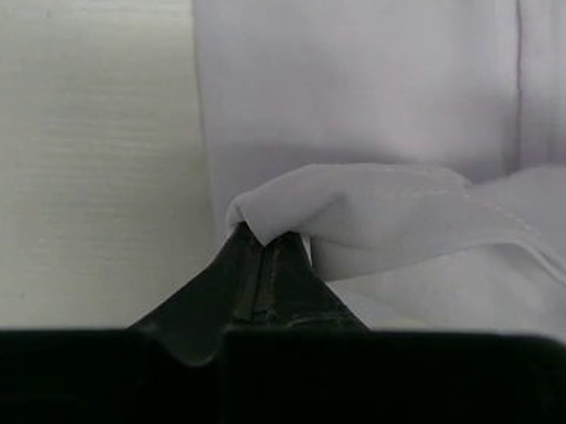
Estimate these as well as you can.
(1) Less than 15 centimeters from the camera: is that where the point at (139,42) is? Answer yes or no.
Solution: no
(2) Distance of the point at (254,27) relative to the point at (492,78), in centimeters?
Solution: 10.0 centimeters
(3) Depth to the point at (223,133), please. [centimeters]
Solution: 23.2 centimeters
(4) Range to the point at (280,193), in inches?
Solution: 5.6 inches
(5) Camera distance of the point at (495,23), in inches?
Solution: 9.1 inches
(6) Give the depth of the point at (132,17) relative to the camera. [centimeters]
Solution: 21.3 centimeters
